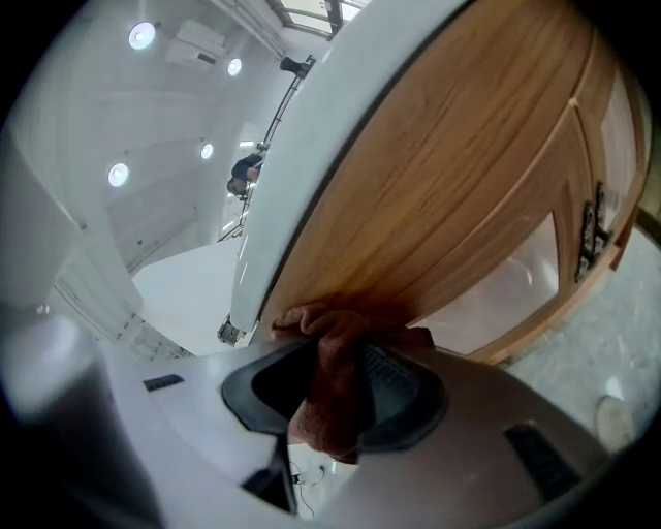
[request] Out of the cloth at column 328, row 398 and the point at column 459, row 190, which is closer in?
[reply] the point at column 459, row 190
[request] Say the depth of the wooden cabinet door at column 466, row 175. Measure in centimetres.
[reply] 4.7 cm
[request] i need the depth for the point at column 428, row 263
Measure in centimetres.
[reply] 8.9 cm
